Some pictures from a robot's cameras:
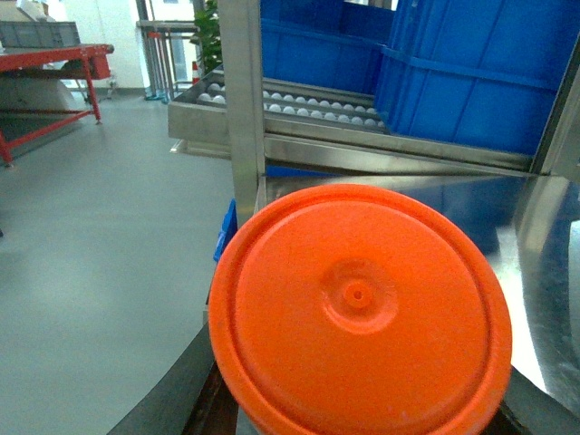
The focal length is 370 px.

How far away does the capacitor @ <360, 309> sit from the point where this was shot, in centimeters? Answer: Approx. 6.4 cm
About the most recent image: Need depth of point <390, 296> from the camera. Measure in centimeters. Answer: Approx. 6.5 cm
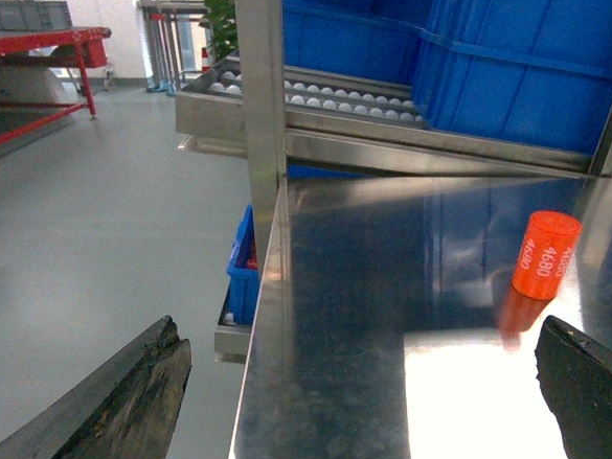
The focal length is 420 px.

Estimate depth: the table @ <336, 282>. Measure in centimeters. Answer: Approx. 47.1 cm
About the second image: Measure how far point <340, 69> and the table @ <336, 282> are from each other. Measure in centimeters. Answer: Approx. 89.8 cm
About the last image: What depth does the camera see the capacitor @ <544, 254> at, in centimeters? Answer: Approx. 40.8 cm
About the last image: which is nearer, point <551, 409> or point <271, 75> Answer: Point <551, 409>
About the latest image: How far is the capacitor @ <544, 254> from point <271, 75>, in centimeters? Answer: Approx. 46.1 cm
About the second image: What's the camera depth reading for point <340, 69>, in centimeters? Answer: Approx. 120.2 cm
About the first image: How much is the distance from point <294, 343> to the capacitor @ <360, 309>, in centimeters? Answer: Approx. 1.3 cm
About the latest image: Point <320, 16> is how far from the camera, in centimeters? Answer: Approx. 112.8 cm
